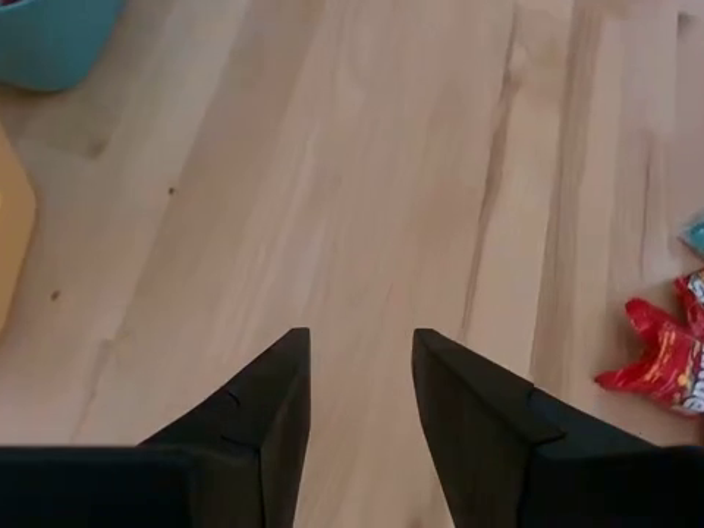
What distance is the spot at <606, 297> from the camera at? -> Around 318 millimeters.
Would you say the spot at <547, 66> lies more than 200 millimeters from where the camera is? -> yes
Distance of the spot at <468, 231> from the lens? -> Depth: 310 millimeters.
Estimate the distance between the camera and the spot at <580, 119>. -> Approximately 357 millimeters.
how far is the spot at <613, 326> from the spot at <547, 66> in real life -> Around 197 millimeters.
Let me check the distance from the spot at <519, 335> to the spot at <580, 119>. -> I get 174 millimeters.
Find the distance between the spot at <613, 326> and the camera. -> Depth: 312 millimeters.
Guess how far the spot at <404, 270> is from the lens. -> Its depth is about 292 millimeters.
